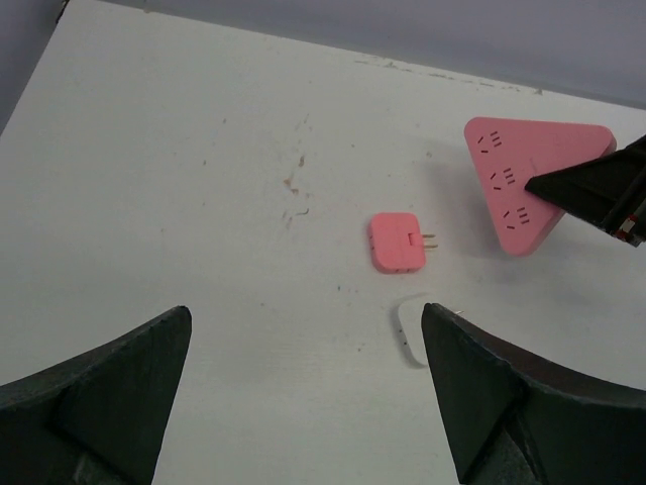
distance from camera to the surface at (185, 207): 16 in.
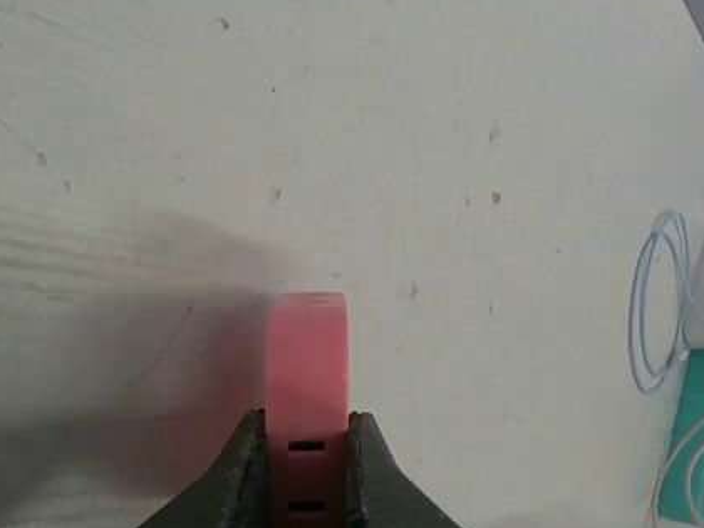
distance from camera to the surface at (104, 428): 6 in.
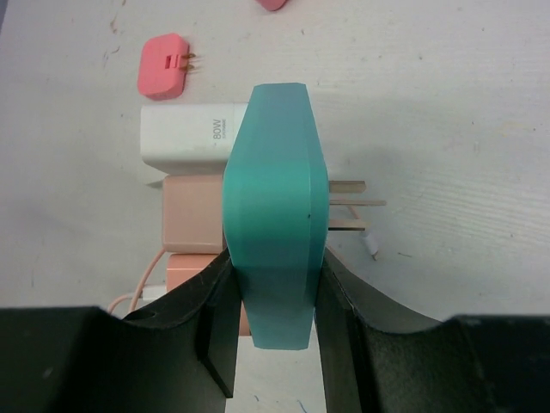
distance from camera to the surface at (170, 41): 14 in.
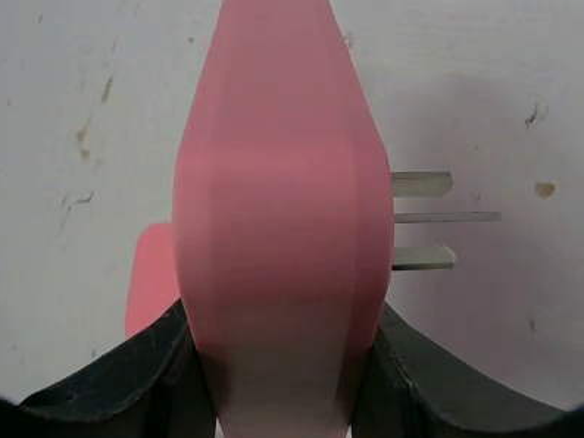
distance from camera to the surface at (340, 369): 4 in.
